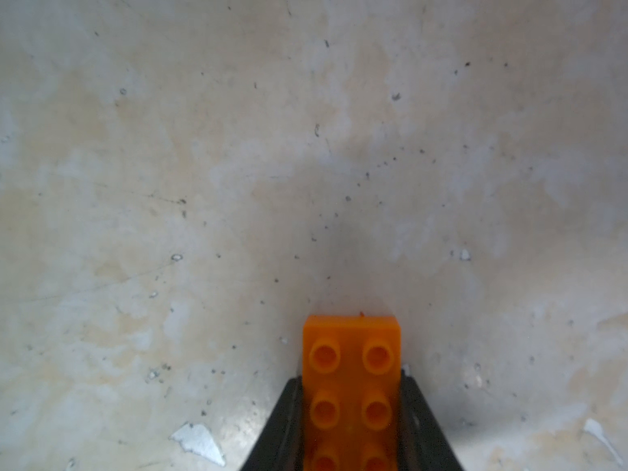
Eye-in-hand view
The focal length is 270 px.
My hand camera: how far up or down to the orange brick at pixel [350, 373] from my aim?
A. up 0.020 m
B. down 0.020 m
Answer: A
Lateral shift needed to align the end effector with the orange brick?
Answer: right 0.002 m
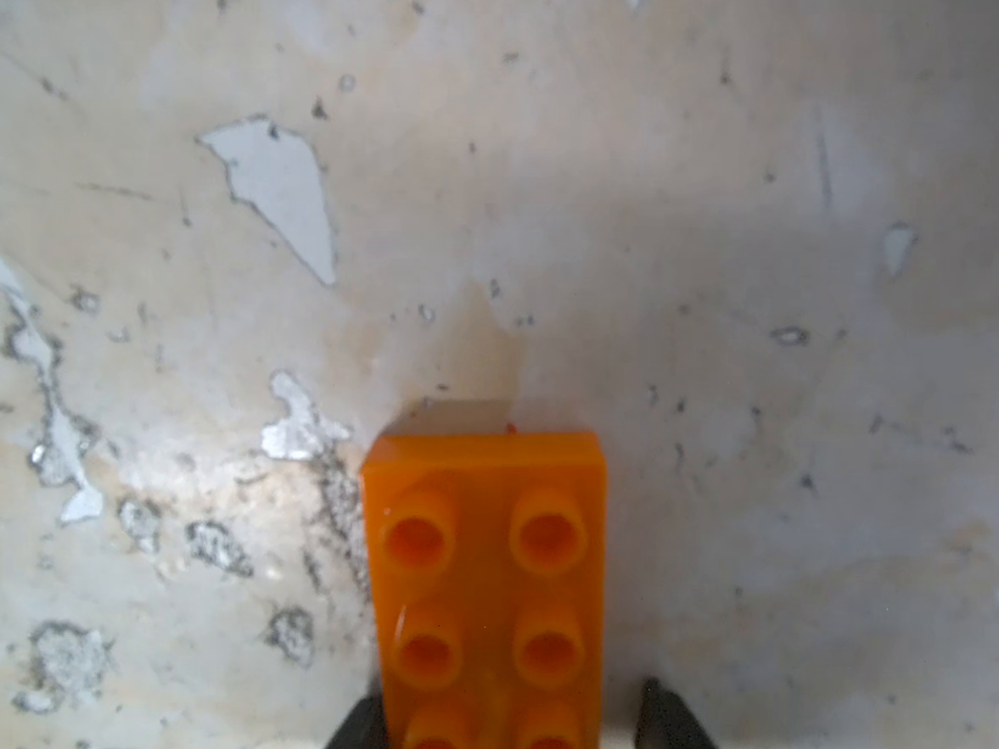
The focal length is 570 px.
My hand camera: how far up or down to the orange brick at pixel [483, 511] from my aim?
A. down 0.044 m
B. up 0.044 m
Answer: B
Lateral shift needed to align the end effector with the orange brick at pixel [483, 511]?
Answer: left 0.002 m
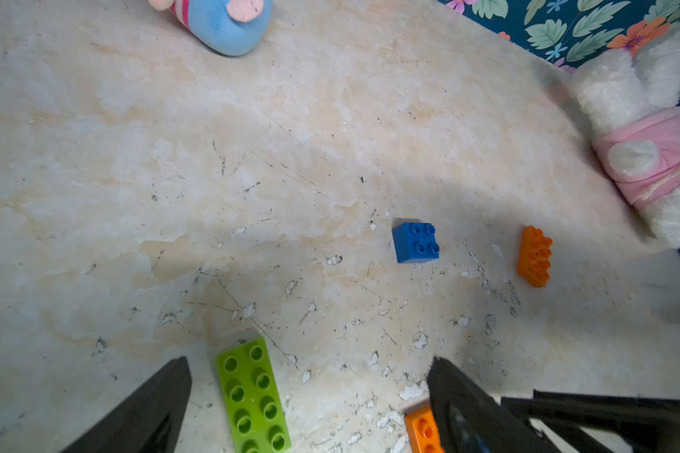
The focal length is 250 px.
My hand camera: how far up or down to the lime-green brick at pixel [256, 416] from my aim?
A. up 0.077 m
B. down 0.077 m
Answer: B
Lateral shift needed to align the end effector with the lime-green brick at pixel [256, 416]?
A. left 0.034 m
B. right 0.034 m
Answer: A
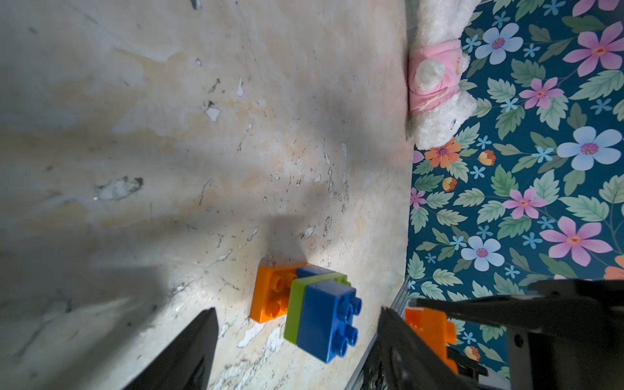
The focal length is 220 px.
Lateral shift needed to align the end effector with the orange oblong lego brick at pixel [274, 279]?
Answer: left 0.018 m
